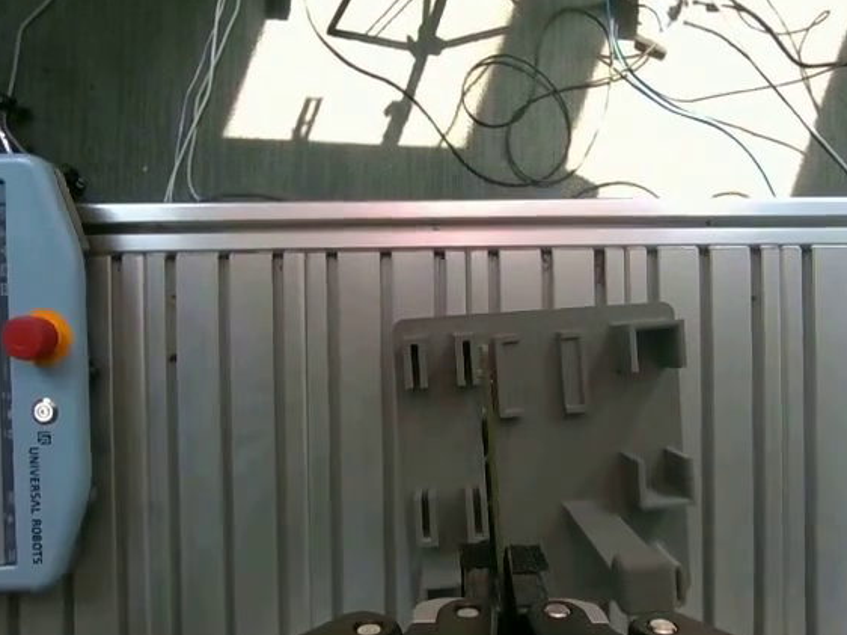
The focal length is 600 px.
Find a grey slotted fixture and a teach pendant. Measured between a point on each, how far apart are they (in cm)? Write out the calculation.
Grey slotted fixture: pixel (585, 407), depth: about 42.5 cm
Teach pendant: pixel (20, 407), depth: about 39.7 cm
Offset in the image plane: about 38.4 cm
Depth offset = 42.5 - 39.7 = 2.8 cm
Straight-line distance = sqrt(offset in the image plane^2 + depth offset^2) = sqrt(38.4^2 + 2.8^2) = 38.5 cm
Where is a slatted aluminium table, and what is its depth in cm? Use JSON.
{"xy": [255, 469], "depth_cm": 43.8}
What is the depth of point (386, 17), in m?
1.272
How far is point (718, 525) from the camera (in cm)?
44.5
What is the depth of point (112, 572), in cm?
43.5
